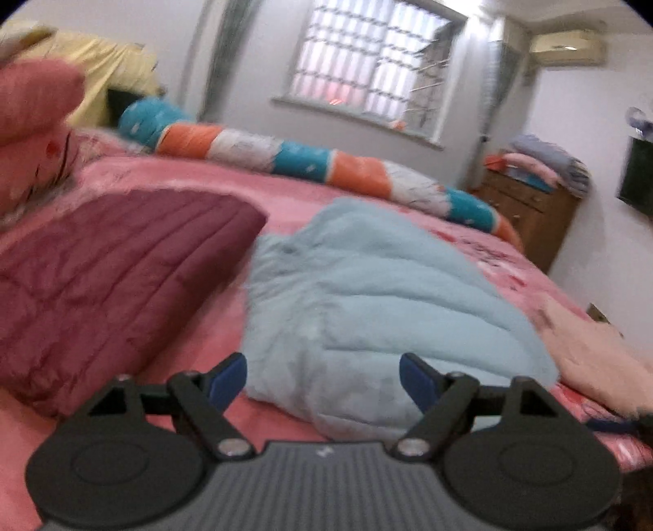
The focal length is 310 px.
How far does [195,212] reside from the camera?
411 millimetres

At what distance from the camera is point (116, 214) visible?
0.332 metres

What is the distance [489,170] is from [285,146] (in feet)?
5.918

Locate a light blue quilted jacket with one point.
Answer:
(367, 293)

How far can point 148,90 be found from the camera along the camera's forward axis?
3.977 feet

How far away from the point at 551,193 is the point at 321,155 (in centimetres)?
139.9

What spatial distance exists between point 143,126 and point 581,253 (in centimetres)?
235.6

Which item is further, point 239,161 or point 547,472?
point 239,161

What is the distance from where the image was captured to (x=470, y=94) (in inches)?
79.01

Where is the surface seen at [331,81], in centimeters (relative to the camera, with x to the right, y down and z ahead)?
(5.0, -172.1, 217.3)

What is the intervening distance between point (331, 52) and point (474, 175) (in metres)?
1.610

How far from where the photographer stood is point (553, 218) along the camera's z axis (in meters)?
1.467

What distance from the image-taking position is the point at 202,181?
0.750 metres

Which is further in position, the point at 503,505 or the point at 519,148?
the point at 519,148

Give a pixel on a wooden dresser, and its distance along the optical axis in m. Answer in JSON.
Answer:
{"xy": [530, 220], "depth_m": 1.581}

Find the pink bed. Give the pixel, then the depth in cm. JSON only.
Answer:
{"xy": [196, 326], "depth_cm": 30.6}

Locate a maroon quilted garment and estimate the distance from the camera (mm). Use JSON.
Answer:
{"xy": [106, 277], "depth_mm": 244}

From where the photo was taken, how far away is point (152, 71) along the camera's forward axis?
1178 millimetres

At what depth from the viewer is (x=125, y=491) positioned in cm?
3.9

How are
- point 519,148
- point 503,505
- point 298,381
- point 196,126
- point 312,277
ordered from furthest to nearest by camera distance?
point 519,148 > point 196,126 > point 312,277 > point 298,381 > point 503,505

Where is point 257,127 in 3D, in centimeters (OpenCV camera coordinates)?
(-55.0, -128.7, 220.8)
